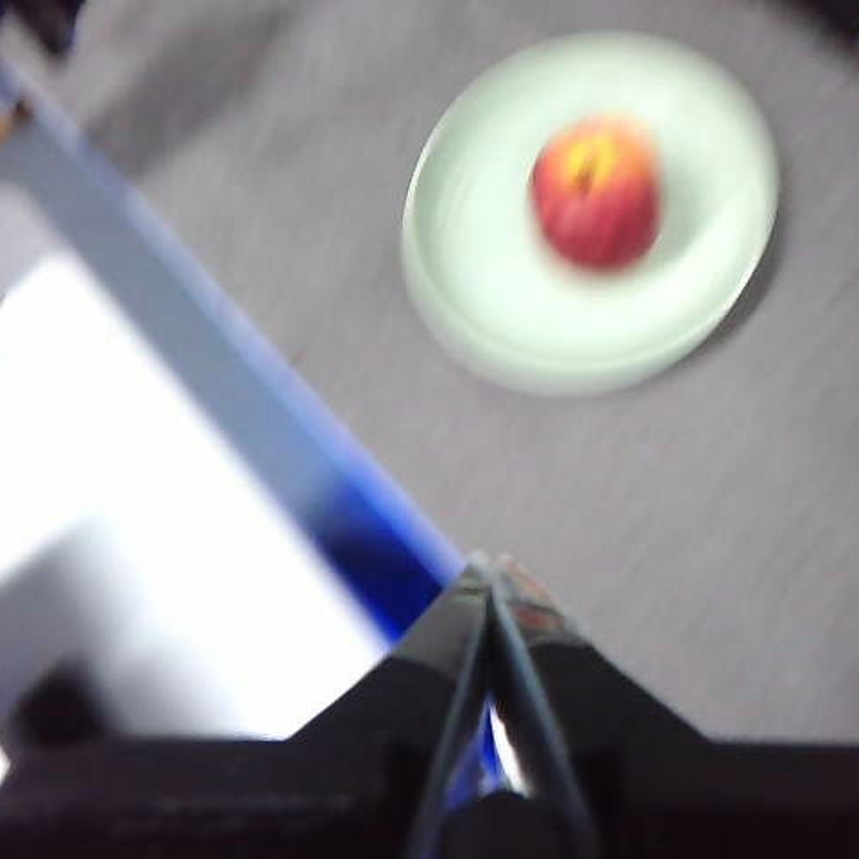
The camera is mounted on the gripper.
> I need to know which is nearer the camera, the apple or the plate.
the apple
> In the real world, how wide is the plate?
about 7.9 inches
> To pick up the apple, how wide is it across?
about 2.4 inches
> How far do you reckon the plate @ (x=496, y=289) is from the apple @ (x=595, y=190)?
about 3.6 inches
